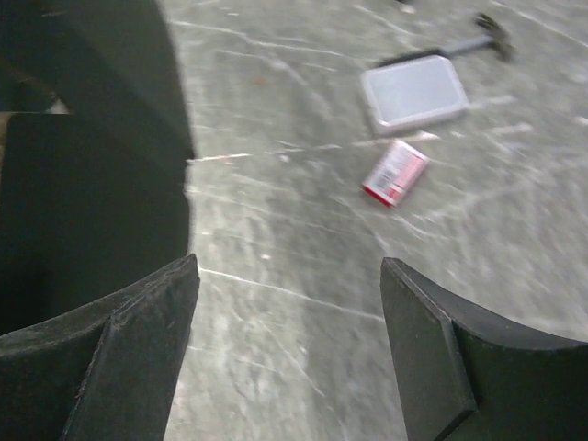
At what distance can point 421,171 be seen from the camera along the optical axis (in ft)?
1.45

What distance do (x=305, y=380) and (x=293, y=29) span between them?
40.4cm

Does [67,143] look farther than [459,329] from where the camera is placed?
Yes

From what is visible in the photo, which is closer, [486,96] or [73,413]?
[73,413]

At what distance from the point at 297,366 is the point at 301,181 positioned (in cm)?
19.0

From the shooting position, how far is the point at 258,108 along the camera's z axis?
0.46 meters

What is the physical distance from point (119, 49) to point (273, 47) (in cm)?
34.7

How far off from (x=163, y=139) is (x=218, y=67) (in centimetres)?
29.6

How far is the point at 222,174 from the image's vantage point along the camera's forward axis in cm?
43.7

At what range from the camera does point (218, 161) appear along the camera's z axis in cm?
44.1

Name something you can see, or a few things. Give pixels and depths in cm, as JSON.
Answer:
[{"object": "silver-grey case", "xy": [415, 92], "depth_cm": 44.2}]

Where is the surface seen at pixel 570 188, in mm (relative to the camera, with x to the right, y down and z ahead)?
(311, -36, 437)

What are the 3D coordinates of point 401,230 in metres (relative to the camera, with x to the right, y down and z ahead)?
(0.115, 0.010, 0.422)

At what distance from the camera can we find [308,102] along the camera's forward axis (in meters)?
0.46

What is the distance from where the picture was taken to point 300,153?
1.459 feet

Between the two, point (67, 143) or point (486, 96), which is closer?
point (67, 143)

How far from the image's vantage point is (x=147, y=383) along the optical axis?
0.344 feet

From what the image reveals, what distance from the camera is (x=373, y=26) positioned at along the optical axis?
0.49 metres
